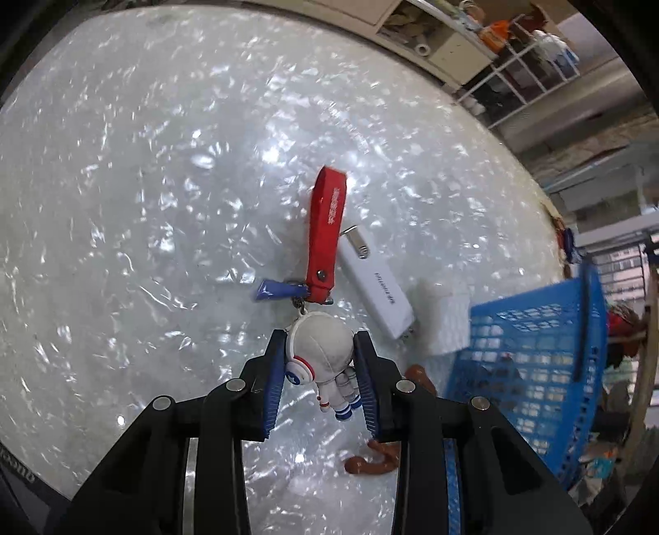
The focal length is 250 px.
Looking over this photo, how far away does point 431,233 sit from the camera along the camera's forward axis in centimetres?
23.5

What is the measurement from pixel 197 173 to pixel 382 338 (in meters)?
0.20

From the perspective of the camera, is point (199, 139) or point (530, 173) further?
point (530, 173)

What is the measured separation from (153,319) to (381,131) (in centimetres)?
27.2

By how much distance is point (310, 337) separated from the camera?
10.9 centimetres

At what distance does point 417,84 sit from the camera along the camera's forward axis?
0.29 meters

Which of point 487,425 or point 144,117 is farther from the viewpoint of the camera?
point 144,117

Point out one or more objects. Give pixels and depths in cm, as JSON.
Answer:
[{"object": "table", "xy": [124, 206], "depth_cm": 13.9}, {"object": "red strap", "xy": [325, 235], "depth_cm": 15.1}, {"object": "astronaut keychain", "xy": [319, 350], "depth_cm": 10.7}, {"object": "small blue tag", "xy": [275, 288], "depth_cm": 13.9}]

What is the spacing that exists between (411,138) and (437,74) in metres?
1.45

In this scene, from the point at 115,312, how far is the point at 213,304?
0.07 m

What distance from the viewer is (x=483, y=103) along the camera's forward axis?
1.13m

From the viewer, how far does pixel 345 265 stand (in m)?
0.18

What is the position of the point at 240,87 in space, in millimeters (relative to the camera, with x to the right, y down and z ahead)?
(-81, -180, 185)

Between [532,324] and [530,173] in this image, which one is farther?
[530,173]

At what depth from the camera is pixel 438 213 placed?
24.3 centimetres

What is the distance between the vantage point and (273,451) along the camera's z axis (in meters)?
0.15

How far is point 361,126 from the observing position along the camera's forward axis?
227mm

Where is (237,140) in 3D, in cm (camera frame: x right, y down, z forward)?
(-7.1, -10.9, 17.8)
